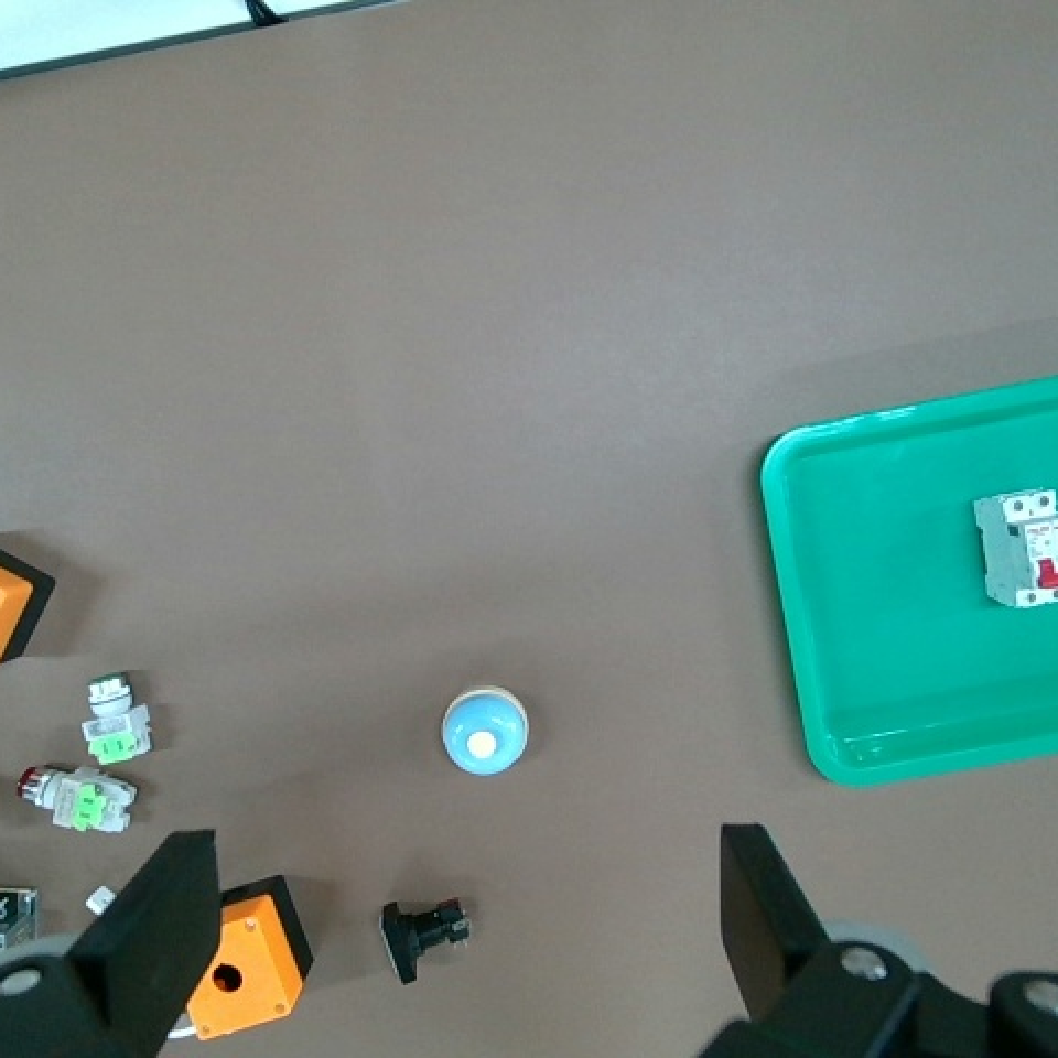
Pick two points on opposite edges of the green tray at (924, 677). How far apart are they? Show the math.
True span: about 26.3 cm
Opposite edges: (986, 391), (1050, 752)
Span in the image = sqrt((1050 - 986)^2 + (752 - 391)^2) = 367 px
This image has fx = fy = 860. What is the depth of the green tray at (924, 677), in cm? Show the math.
Depth = focal length * true span / span in the image = 860 * 26.3 / 367 = 61.6 cm
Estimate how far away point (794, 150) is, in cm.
60.4
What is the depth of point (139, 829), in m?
0.668
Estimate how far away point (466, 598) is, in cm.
64.2
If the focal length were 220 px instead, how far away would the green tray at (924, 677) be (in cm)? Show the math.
Depth = focal length * true span / span in the image = 220 * 26.3 / 367 = 15.8 cm
